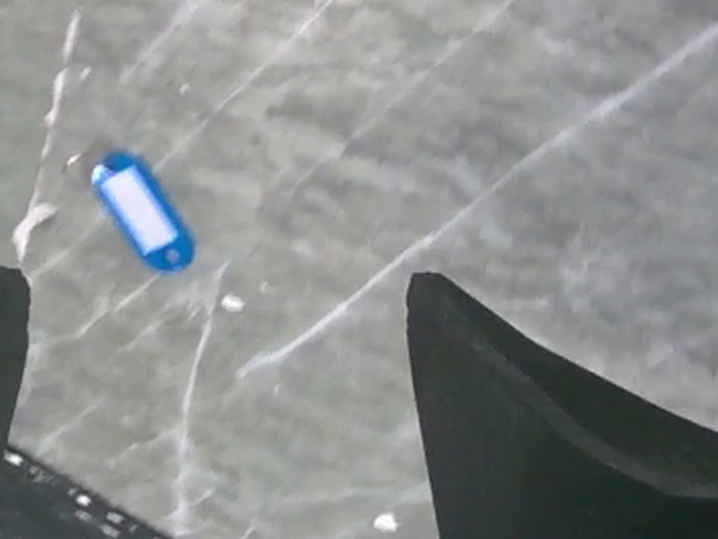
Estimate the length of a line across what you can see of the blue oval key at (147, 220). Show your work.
Physical size ~ 4.9 cm
Opposite edges: (107, 155), (178, 269)
Apparent size = sqrt((178 - 107)**2 + (269 - 155)**2) = 134 px
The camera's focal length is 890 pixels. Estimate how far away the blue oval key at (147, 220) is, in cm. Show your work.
Distance = focal length * physical size / apparent size = 890 * 4.9 / 134 = 32.5 cm
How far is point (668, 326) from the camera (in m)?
0.265
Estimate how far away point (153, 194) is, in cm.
31.0
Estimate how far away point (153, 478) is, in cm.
37.7
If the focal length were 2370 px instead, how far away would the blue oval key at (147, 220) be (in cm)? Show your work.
Distance = focal length * physical size / apparent size = 2370 * 4.9 / 134 = 86.7 cm
